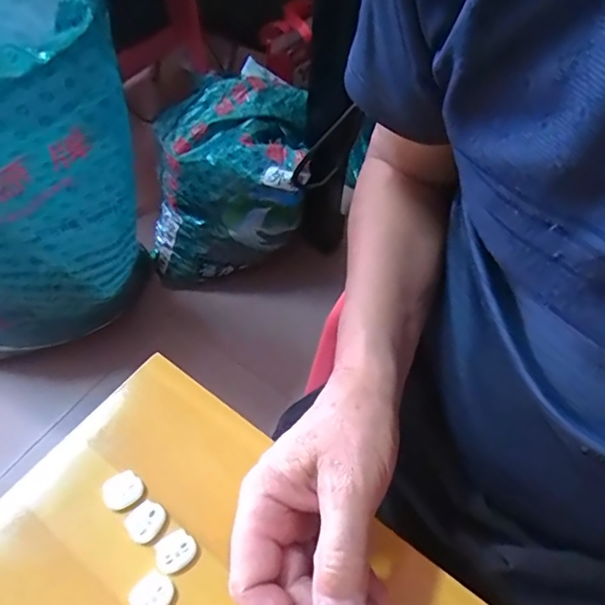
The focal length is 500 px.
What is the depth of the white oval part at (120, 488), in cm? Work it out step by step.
Opposite edges: (103, 502), (142, 480)
Real span ~ 2.7 cm
Span in the image = sqrt((142 - 103)**2 + (502 - 480)**2) = 45 px
Depth = focal length * real span / span in the image = 500 * 2.7 / 45 = 30.0 cm
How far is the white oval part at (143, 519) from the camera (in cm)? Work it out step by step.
Opposite edges: (162, 506), (130, 537)
Real span ~ 2.7 cm
Span in the image = sqrt((162 - 130)**2 + (537 - 506)**2) = 45 px
Depth = focal length * real span / span in the image = 500 * 2.7 / 45 = 30.0 cm
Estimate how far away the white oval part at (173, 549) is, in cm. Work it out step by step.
Opposite edges: (156, 566), (194, 540)
Real span ~ 2.6 cm
Span in the image = sqrt((194 - 156)**2 + (566 - 540)**2) = 46 px
Depth = focal length * real span / span in the image = 500 * 2.6 / 46 = 28.3 cm
